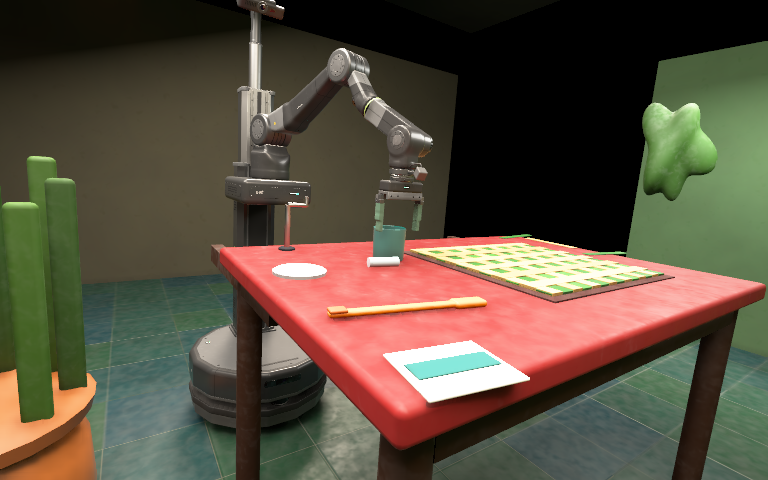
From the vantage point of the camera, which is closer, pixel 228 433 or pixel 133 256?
pixel 228 433

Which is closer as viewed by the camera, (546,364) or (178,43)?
(546,364)

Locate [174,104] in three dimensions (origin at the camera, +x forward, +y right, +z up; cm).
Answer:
(314.5, -172.1, 111.3)

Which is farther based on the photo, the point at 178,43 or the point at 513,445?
the point at 178,43

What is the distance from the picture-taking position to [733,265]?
2.602m

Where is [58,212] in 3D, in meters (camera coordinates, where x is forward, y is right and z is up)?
(0.952, -0.809, 0.068)

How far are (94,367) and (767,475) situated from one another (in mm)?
2814

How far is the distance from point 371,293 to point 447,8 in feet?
14.345

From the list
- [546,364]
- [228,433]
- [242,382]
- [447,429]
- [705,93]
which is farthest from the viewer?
[705,93]

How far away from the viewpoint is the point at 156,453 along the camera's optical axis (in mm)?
1302

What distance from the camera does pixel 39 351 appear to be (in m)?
0.877

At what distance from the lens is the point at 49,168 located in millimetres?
1025

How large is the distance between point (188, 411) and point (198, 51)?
2.886 metres

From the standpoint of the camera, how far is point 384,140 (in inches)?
169.75

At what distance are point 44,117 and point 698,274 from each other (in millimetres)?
3840

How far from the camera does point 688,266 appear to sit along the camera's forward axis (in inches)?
110.68

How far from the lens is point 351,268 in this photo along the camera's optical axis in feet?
3.081

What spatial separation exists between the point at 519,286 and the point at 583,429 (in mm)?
1133

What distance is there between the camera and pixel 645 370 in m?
2.173

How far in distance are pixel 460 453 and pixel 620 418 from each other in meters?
0.816

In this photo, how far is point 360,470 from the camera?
50.71 inches

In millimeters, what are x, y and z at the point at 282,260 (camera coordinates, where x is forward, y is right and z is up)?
(975, -259, -52)

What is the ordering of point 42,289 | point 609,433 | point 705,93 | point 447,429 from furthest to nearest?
point 705,93
point 609,433
point 42,289
point 447,429
